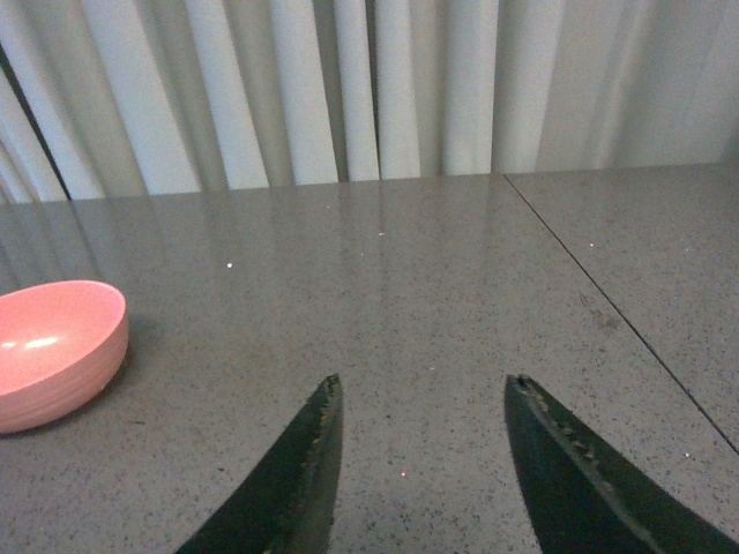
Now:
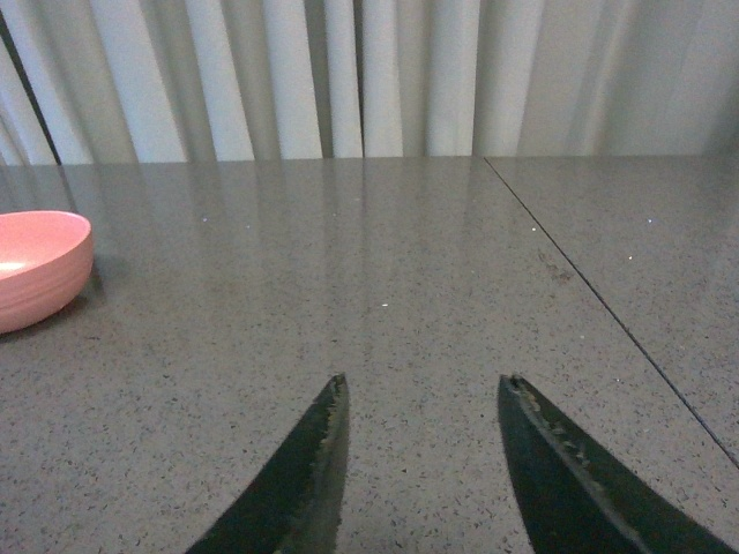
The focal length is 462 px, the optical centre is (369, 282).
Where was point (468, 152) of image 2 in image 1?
[487, 170]
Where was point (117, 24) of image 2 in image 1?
[123, 57]
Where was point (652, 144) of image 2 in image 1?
[675, 153]
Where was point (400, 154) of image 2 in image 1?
[417, 174]
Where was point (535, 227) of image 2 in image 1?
[570, 263]
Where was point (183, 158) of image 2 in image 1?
[194, 188]
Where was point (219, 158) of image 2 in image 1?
[232, 186]
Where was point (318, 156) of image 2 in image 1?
[333, 180]
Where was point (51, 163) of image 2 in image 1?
[61, 199]
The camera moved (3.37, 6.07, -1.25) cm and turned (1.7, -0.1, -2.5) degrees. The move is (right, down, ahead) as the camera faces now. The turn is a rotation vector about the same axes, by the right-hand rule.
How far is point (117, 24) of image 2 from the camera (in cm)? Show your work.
Same point in image 1: (123, 57)
Lens distortion: small
Corrected for the turn = (123, 57) rotated by (-1.7, 0.1, 2.5) degrees = (137, 64)
Shift in y = 64 − 24 = 40 px
Pixels from centre = 64 − 282 = -218 px
Depth = (focal length × move down − pixels from centre × move ahead) ÷ shift = (462 × 6.07 − (-218) × (-1.25)) ÷ 40 = (2804.34 − 272.5) ÷ 40 = 2531.84 ÷ 40 = 63.3 cm
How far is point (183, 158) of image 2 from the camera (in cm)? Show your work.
Same point in image 1: (194, 188)
Lens distortion: small
Corrected for the turn = (194, 188) rotated by (-1.7, 0.1, 2.5) degrees = (200, 195)
Shift in y = 195 − 158 = 37 px
Pixels from centre = 195 − 282 = -87 px
Depth = (focal length × move down − pixels from centre × move ahead) ÷ shift = (462 × 6.07 − (-87) × (-1.25)) ÷ 37 = (2804.34 − 108.75) ÷ 37 = 2695.59 ÷ 37 = 72.9 cm
